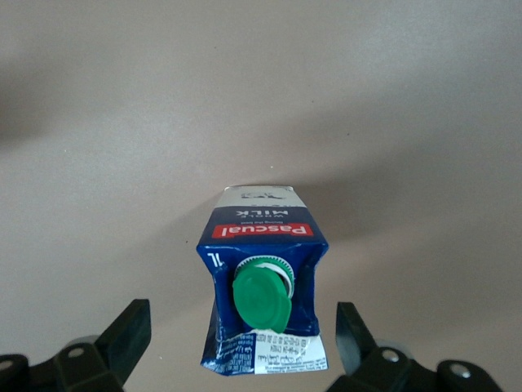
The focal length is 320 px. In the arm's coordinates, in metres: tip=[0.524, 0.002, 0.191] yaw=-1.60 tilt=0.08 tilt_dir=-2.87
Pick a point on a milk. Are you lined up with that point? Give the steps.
Milk: pixel (261, 278)
Going straight down, the gripper lands at: (243, 319)
Offset right in the image ≈ 0.010 m
Offset up in the image ≈ 0.025 m
Image right, in the arm's axes = (cos(yaw), sin(yaw)) = (cos(-1.60), sin(-1.60)) = (-0.029, -1.000)
Image up, in the arm's axes = (-sin(yaw), cos(yaw)) = (1.000, -0.029)
Move = offset right × image right + offset up × image up = 0.010 × (-0.029, -1.000) + 0.025 × (1.000, -0.029) = (0.025, -0.011) m
Target = tip + move = (0.524, 0.002) + (0.025, -0.011) = (0.549, -0.009) m
Distance to move = √(0.025² + (-0.011)²) = 0.027 m
Lined up (within 0.02 m)? 0.027 ≥ 0.02, so no
